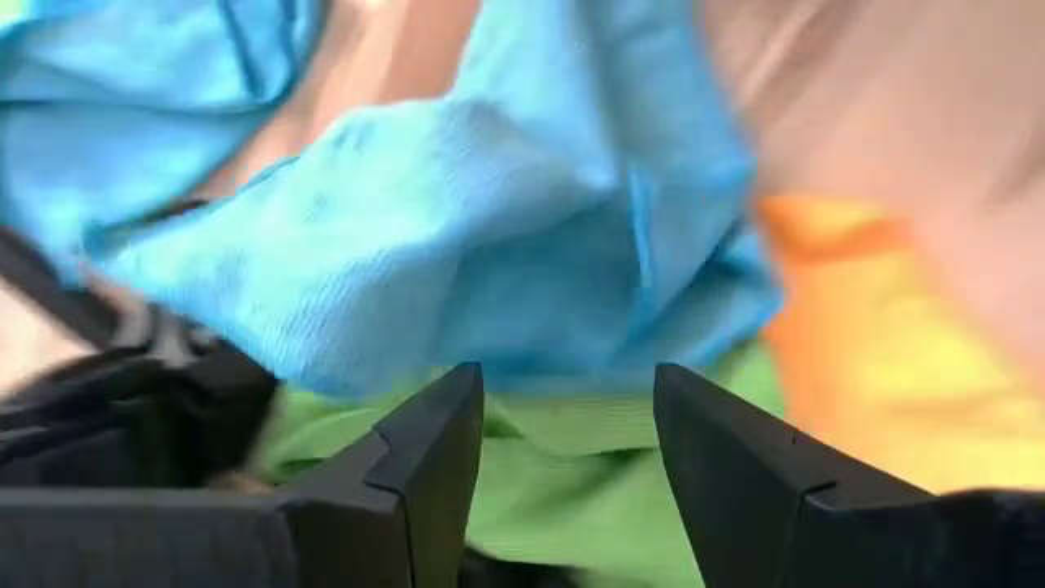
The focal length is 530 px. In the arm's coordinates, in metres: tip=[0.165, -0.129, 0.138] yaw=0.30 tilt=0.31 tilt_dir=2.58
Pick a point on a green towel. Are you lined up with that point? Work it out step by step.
Green towel: pixel (562, 440)
Going straight down, the gripper lands at: (601, 327)
Gap right in the picture ≈ -0.014 m
Gap up in the picture ≈ -0.043 m
Picture right, in the arm's axes = (cos(yaw), sin(yaw)) = (cos(0.30), sin(0.30)) = (0.955, 0.296)
Picture up, in the arm's axes = (-sin(yaw), cos(yaw)) = (-0.296, 0.955)
Move = gap right × picture right + gap up × picture up = -0.014 × (0.955, 0.296) + (-0.043) × (-0.296, 0.955) = (-0.001, -0.045) m
Goal = tip + move = (0.165, -0.129) + (-0.001, -0.045) = (0.164, -0.174) m
Length of the move = √((-0.001)² + (-0.045)²) = 0.045 m
Lined up (within 0.02 m)? 0.045 ≥ 0.02, so no
